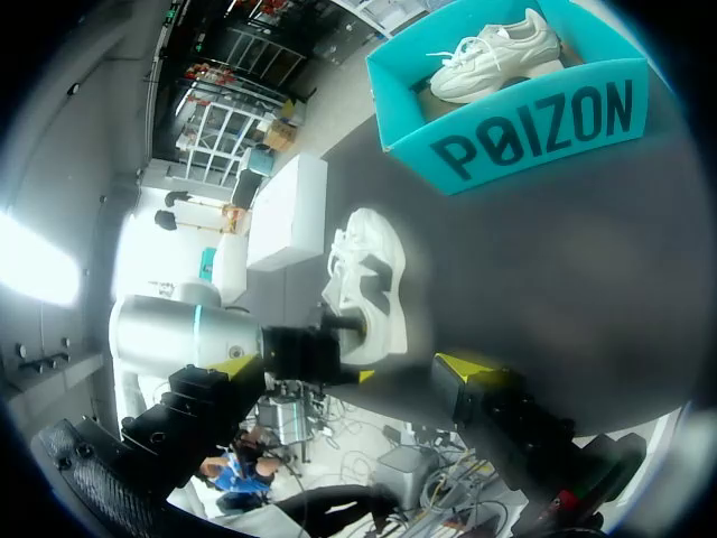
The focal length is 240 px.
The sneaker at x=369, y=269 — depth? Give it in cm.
The sneaker at x=369, y=269 sits about 39.1 cm away.
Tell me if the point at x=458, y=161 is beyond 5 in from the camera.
Yes
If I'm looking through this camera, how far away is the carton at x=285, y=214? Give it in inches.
The camera is 23.7 in from the carton at x=285, y=214.
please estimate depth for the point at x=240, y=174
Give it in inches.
It's roughly 60.2 in from the lens.
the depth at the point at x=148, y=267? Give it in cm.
I'd estimate 317.0 cm.
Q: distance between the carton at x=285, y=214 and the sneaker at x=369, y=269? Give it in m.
Around 0.328 m, point to point.
